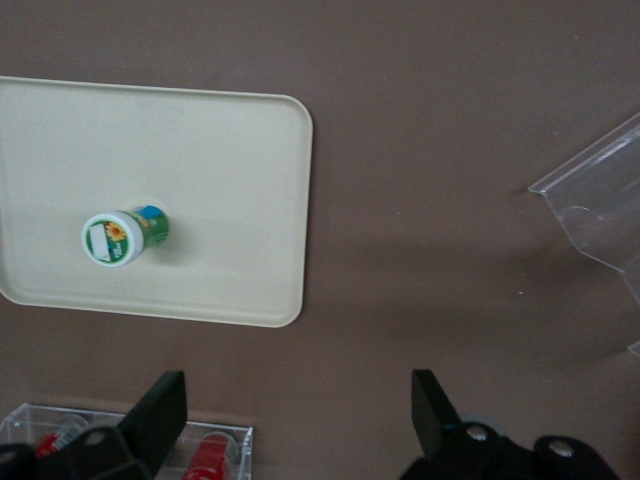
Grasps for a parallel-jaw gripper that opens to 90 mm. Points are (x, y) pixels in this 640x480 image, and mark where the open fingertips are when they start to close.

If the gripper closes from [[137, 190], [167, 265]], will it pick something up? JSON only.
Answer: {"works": false, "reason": "slips"}

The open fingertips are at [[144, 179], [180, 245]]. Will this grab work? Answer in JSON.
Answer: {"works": false, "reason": "misses"}

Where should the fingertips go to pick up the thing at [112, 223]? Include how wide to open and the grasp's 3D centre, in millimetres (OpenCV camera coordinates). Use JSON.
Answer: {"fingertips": [[109, 200], [141, 266]], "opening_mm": 76, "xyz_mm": [-210, -7, 406]}

